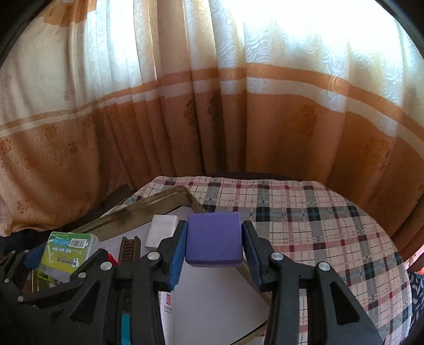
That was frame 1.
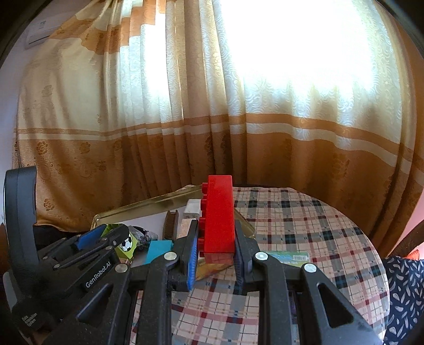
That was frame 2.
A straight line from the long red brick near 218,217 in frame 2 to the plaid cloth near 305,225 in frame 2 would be 27.5 cm long.
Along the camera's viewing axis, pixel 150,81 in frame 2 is 70.3 cm out.
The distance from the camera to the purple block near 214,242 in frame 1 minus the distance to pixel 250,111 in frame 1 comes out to -22.6 cm.
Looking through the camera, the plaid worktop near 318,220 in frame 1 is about 20.2 cm away.
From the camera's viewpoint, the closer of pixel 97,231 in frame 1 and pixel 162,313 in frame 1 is pixel 162,313 in frame 1.
